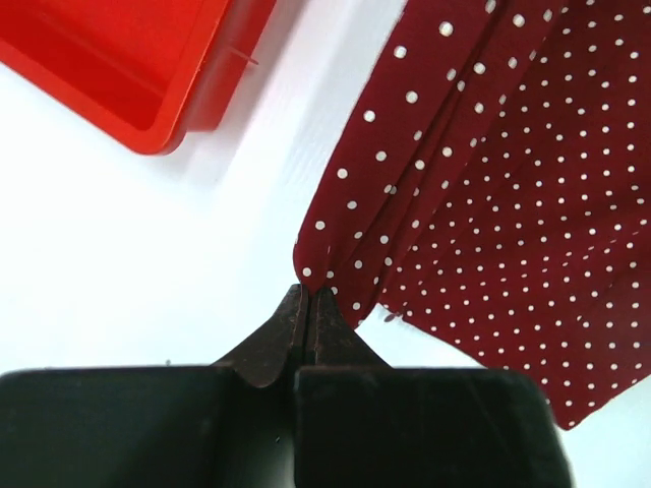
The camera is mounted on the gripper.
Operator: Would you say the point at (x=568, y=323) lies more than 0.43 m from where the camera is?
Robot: No
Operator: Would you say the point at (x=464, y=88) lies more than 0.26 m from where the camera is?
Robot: No
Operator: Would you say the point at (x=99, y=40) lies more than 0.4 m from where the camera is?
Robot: No
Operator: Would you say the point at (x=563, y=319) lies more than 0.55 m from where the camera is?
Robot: No
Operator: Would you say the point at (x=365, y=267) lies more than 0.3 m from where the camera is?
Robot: No
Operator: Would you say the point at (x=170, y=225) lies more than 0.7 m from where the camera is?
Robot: No
